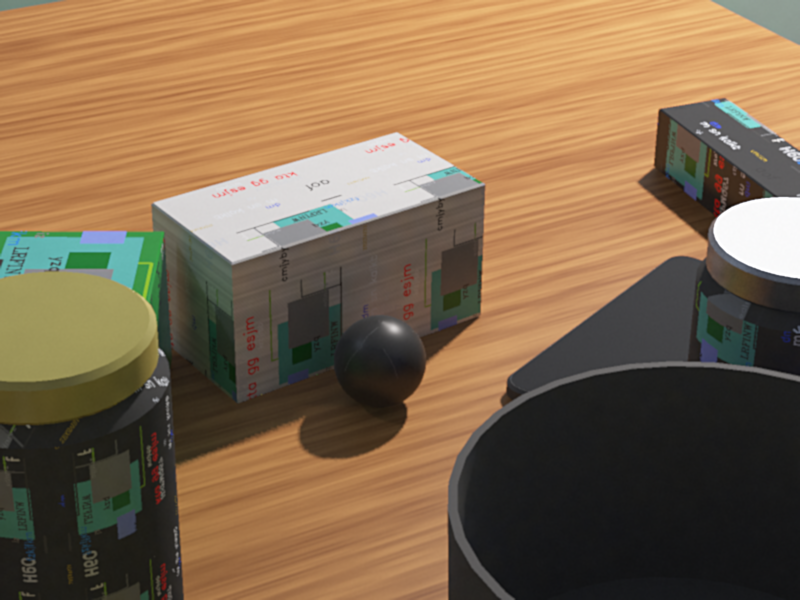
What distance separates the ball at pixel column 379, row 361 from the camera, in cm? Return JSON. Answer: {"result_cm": 76.1}
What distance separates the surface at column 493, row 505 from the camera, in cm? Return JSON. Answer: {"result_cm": 62.0}
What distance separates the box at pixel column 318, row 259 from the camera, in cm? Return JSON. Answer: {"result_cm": 78.0}
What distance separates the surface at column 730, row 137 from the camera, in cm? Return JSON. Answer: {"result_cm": 95.0}
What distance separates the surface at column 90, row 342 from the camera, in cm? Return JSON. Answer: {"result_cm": 54.5}
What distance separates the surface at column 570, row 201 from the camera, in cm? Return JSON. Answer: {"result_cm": 96.3}
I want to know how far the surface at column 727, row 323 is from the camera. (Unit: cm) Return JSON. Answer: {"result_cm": 66.9}
